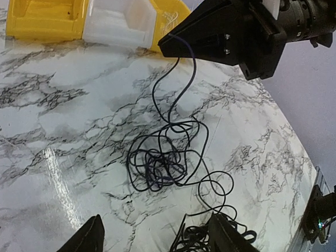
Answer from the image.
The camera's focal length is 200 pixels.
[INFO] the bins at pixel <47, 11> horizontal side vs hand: left
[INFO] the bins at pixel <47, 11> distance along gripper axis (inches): 11.9
